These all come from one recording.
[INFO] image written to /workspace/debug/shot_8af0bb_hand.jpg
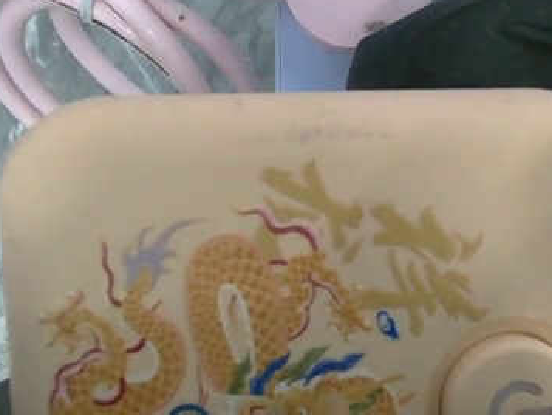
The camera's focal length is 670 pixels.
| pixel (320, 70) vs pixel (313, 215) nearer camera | pixel (313, 215) |
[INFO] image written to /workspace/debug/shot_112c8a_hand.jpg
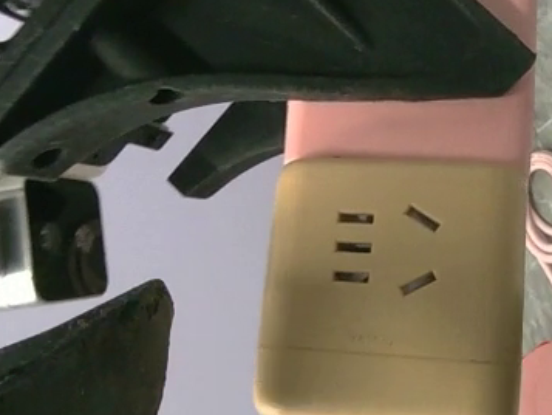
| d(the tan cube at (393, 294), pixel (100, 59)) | 9 cm |
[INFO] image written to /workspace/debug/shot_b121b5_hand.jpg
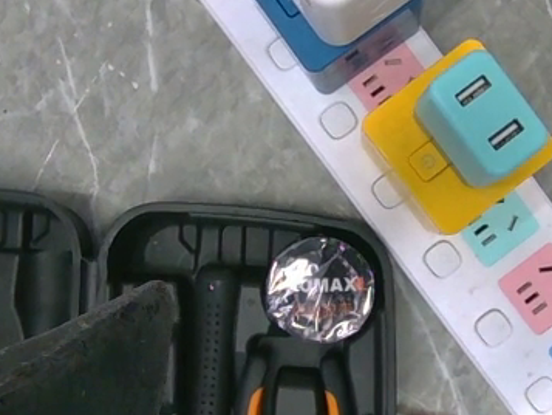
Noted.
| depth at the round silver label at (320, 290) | 33 cm |
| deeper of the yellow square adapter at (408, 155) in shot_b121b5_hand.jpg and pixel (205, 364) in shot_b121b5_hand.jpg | pixel (205, 364) in shot_b121b5_hand.jpg |
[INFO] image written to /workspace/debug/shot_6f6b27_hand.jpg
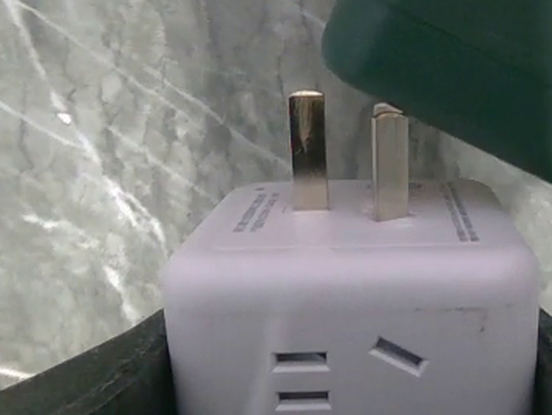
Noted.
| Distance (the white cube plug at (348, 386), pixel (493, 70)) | 5 cm |
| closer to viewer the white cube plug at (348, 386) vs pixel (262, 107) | the white cube plug at (348, 386) |
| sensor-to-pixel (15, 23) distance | 17 cm |
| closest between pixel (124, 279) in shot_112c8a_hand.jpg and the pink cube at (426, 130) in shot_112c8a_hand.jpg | the pink cube at (426, 130) in shot_112c8a_hand.jpg |
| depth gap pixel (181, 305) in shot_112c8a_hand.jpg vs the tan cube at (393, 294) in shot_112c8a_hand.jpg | 65 cm |
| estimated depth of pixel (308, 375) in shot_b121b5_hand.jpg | 34 cm |
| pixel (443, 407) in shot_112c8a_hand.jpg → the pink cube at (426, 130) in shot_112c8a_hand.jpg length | 6 cm |
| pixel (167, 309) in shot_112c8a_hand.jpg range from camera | 15 cm |
